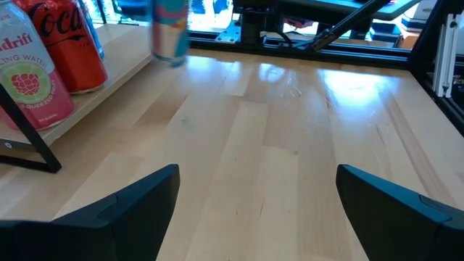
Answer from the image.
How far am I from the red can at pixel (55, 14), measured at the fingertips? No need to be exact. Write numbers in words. twenty-eight centimetres
